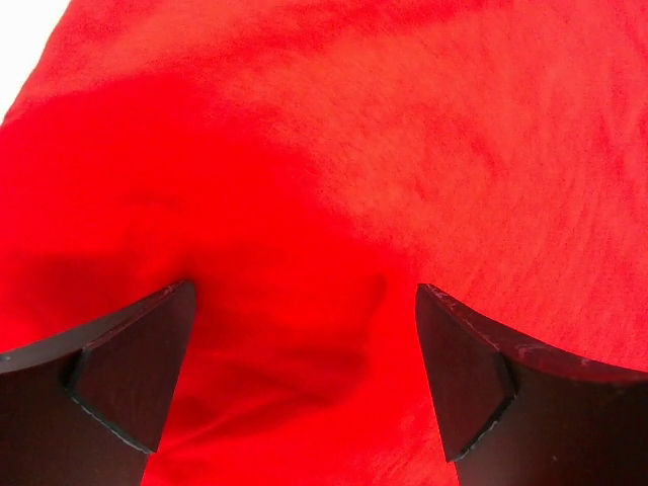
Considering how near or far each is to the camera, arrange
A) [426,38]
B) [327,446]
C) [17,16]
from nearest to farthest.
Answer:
[17,16], [426,38], [327,446]

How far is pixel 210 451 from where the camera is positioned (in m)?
0.16

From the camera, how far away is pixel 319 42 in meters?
0.14

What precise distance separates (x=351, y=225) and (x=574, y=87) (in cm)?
11.5

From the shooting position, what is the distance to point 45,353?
0.265 ft

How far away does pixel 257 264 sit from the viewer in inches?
5.96

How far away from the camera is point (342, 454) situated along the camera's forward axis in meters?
0.18

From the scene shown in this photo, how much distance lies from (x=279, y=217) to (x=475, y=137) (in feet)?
0.28

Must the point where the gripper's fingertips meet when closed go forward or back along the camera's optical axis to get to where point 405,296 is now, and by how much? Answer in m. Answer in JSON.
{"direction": "forward", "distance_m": 0.021}

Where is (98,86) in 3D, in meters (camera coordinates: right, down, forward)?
(-0.068, -0.050, 0.123)

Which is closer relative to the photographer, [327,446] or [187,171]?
[187,171]

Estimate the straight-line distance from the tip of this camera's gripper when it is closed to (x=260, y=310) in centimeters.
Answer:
1.9

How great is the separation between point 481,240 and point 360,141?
0.07 meters

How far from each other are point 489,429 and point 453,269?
0.10 meters

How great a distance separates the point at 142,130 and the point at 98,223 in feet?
0.12

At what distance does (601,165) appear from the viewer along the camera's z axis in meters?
0.18

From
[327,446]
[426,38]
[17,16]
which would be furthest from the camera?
[327,446]

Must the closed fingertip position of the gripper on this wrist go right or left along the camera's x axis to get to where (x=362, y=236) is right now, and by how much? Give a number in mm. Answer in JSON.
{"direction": "right", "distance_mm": 24}

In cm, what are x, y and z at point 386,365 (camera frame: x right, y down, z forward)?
(3.1, 5.2, 17.5)

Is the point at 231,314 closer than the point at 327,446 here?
Yes

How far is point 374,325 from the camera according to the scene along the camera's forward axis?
0.17 m

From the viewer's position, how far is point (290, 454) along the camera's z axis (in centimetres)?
17.3

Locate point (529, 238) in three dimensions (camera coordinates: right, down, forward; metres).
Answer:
(0.097, -0.004, 0.181)

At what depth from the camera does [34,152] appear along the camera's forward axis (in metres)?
0.12

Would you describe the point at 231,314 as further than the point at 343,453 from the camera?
No

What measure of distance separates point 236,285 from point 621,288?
19.6 cm

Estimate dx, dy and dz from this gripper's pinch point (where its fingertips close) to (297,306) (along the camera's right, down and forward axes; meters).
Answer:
(-0.002, 0.007, 0.007)
